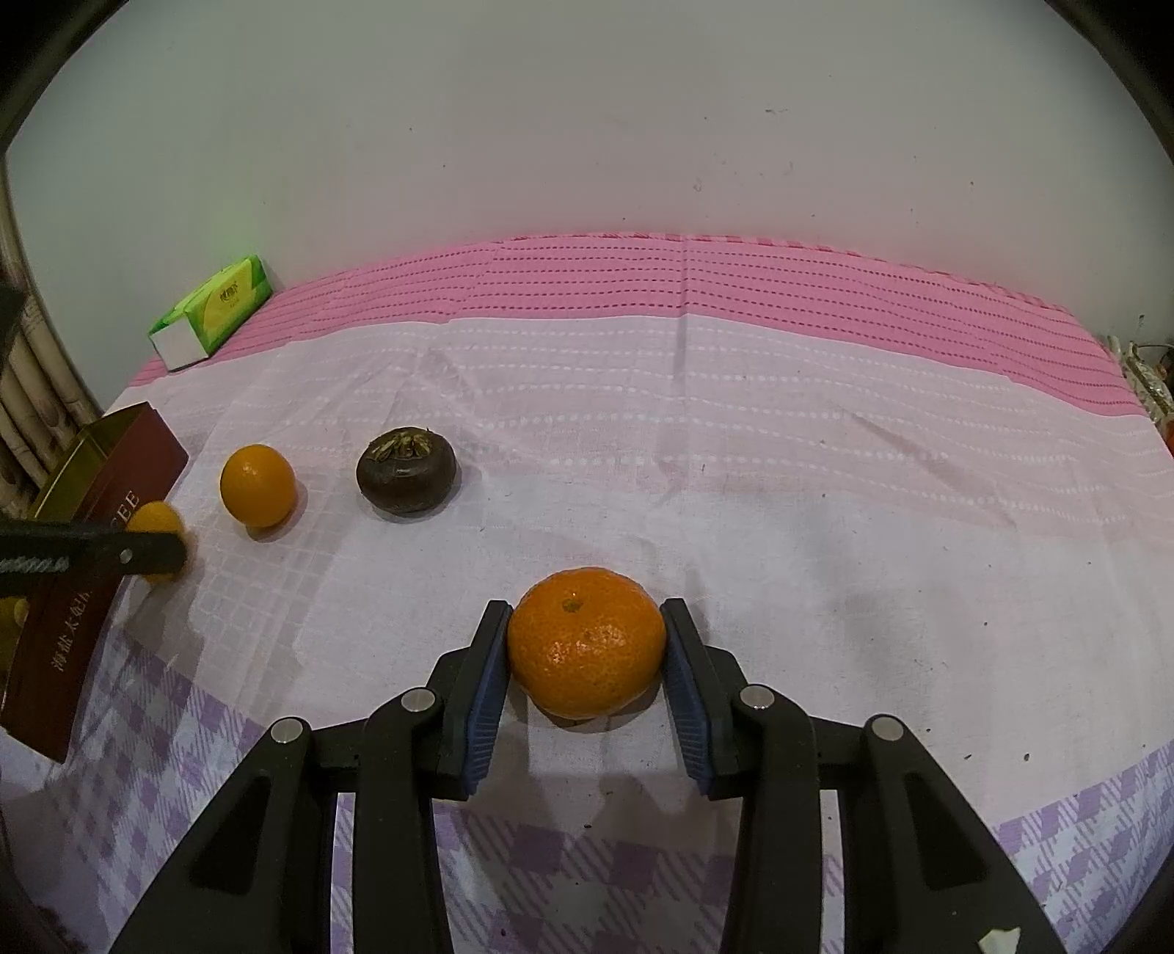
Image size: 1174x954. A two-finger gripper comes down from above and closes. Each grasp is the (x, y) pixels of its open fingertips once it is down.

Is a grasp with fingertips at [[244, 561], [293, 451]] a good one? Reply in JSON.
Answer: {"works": true}

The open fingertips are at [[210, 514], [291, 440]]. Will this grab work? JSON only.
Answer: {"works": false, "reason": "misses"}

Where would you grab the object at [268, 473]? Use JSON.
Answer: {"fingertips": [[227, 545], [313, 457]]}

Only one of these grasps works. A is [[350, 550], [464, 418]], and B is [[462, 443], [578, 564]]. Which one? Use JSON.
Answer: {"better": "A", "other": "slips"}

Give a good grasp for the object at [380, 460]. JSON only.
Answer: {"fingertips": [[347, 519], [478, 443]]}

